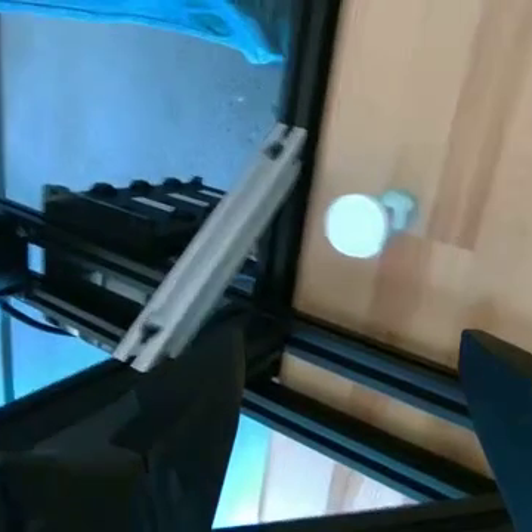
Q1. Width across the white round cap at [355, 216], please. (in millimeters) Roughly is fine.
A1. 29

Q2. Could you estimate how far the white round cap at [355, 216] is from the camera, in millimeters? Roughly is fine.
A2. 204

